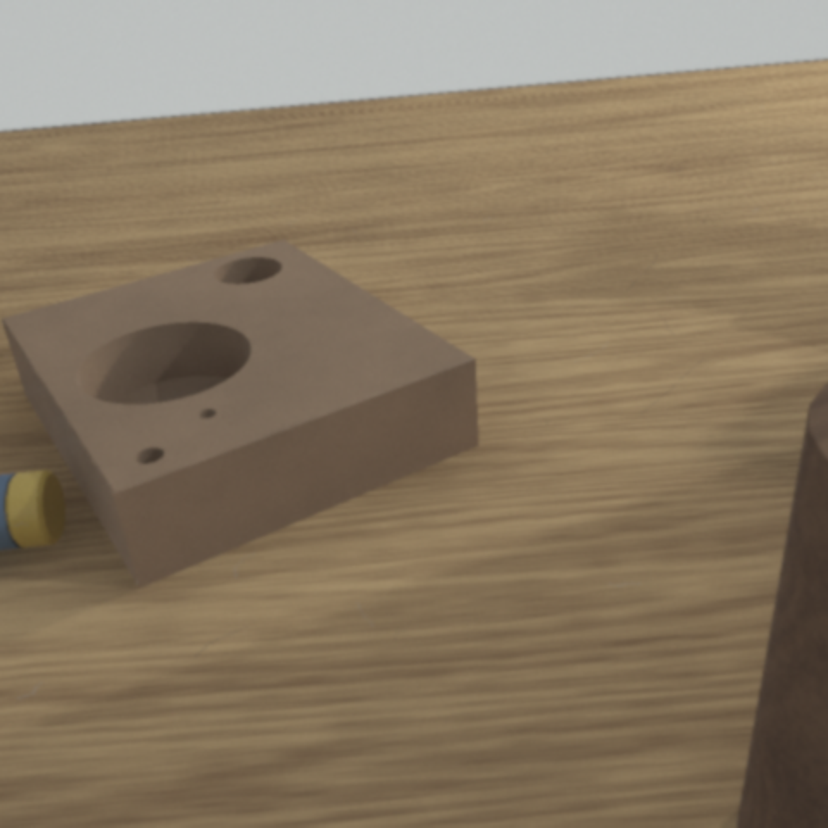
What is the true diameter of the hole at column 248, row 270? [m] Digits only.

0.022

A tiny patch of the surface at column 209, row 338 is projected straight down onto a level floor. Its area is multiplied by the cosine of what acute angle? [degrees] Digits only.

90

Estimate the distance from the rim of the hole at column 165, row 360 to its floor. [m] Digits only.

0.018

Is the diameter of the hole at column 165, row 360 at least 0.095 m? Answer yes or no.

No.

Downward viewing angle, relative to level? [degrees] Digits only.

31

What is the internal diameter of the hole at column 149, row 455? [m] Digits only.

0.007

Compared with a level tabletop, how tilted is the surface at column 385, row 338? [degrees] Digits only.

0

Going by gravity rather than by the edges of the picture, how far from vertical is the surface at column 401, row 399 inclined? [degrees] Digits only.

0

